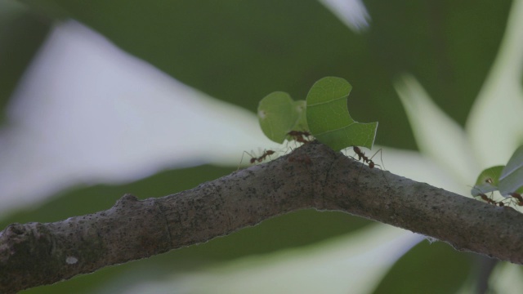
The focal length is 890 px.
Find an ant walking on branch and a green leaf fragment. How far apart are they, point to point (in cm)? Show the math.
Ant walking on branch: at (368, 160), depth ≈ 18.1 cm
Green leaf fragment: at (336, 116), depth ≈ 16.8 cm
Gap in the image plane ≈ 1.2 cm
Depth gap = 18.1 - 16.8 = 1.3 cm
Straight-line distance = √(gap in the image plane² + depth gap²) = √(1.2² + 1.3²) = 1.8 cm
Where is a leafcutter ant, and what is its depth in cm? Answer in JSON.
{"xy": [255, 158], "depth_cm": 23.2}
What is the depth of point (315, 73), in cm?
26.9
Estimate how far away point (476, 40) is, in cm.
26.0
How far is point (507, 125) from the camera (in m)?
0.291
